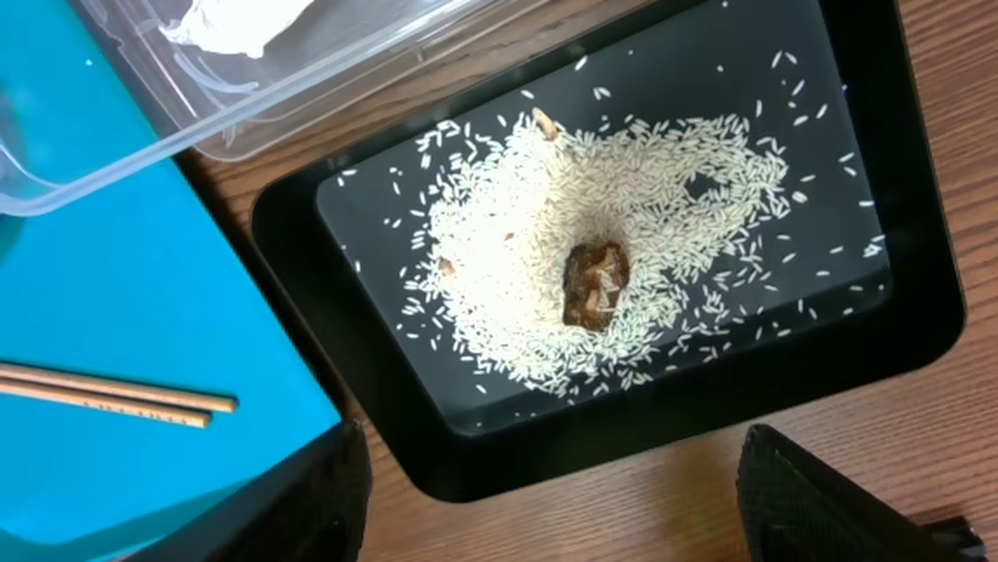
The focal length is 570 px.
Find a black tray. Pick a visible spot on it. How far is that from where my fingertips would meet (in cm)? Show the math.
Where the fingertips would meet: at (550, 454), depth ≈ 9.5 cm
Black tray: at (465, 460), depth ≈ 31.7 cm
Forward = object depth − fingertip depth = 31.7 − 9.5 = 22.2 cm
Right of the fingertips ≈ -4.8 cm
Down from the fingertips ≈ 8.5 cm
Distance = √(forward² + right² + down²) = √(22.2² + (-4.8)² + 8.5²) = 24.3 cm
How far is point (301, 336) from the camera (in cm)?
30.8
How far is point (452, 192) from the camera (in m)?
0.272
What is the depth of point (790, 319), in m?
0.284
